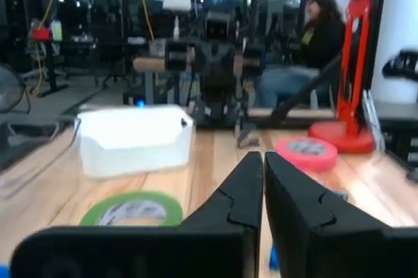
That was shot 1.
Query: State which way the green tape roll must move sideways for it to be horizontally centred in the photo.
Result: Right.
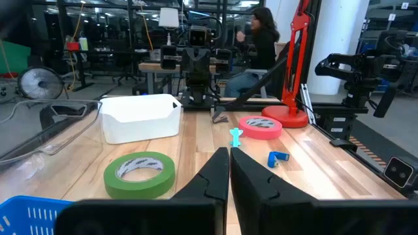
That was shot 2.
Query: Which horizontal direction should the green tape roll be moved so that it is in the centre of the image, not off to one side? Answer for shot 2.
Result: Right.
